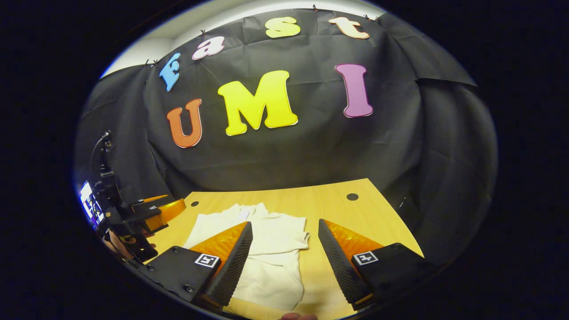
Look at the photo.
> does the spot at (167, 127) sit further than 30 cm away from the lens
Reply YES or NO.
YES
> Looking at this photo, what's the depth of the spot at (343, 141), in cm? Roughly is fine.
64 cm
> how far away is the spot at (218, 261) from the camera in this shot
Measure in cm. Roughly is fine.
6 cm
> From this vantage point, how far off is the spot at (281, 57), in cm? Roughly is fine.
51 cm
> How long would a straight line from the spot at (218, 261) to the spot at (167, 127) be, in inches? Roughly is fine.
41 in
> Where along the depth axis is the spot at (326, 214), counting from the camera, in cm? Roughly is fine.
53 cm
